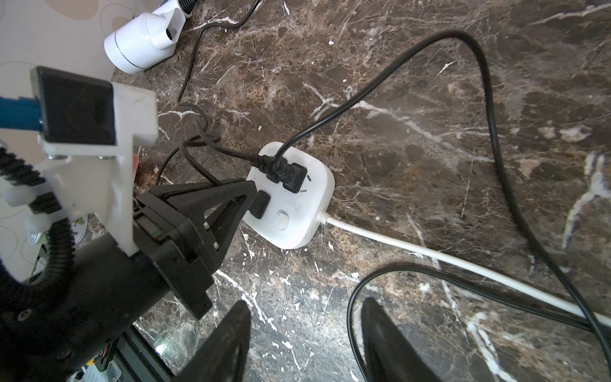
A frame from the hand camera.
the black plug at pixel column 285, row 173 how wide It's about 0.026 metres across.
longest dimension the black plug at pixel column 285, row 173 Roughly 0.050 metres.
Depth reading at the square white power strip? Close to 0.222 metres.
